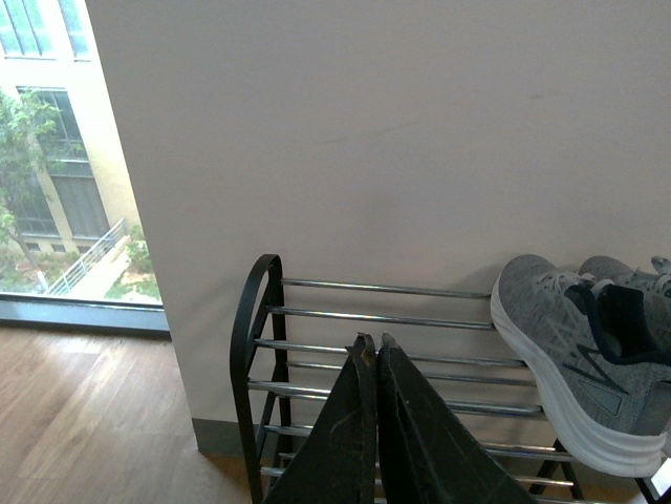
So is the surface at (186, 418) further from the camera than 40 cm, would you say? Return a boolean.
True

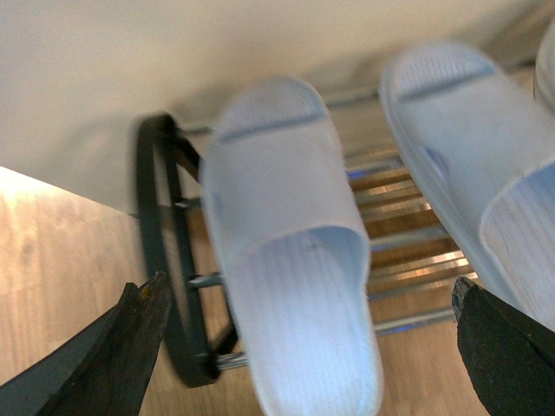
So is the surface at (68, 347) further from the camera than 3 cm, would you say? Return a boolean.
True

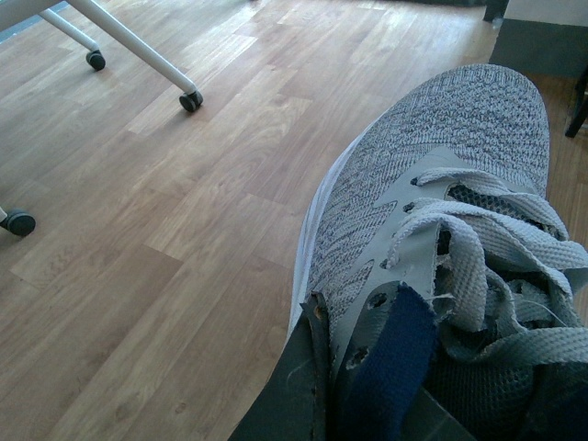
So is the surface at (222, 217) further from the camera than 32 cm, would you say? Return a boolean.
True

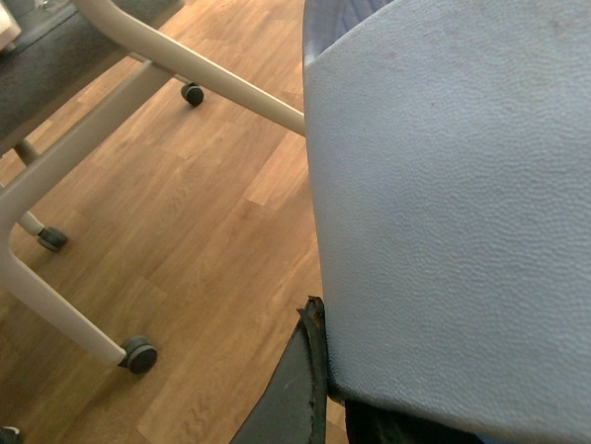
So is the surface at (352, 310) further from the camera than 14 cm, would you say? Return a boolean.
False

